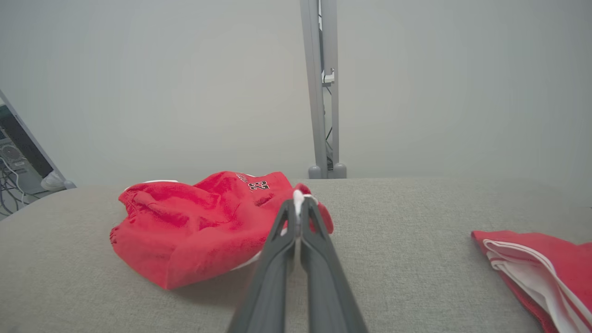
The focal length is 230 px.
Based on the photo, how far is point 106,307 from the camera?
22.3 cm

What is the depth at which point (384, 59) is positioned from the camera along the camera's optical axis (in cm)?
52.6

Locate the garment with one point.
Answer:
(198, 227)

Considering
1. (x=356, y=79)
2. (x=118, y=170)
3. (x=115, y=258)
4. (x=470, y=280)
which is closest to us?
(x=470, y=280)

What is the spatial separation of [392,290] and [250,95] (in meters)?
0.540

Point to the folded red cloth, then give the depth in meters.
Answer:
[537, 263], 0.175 meters

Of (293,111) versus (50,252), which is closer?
(50,252)

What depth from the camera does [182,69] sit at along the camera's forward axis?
0.591 metres

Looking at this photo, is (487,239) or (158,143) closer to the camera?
(487,239)

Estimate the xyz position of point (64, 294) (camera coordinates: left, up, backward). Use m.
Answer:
(0.258, -0.143, -0.240)

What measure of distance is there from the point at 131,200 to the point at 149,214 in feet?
0.187

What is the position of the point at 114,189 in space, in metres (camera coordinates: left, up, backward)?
(0.377, -0.049, -0.470)

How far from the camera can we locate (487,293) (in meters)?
0.197

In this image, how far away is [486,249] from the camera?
0.224m

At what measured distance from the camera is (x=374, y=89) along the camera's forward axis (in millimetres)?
564

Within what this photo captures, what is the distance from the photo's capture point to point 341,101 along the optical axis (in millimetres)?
594

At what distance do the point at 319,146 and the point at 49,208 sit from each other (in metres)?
0.622

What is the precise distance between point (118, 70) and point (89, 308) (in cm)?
62.3

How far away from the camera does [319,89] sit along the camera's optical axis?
584mm
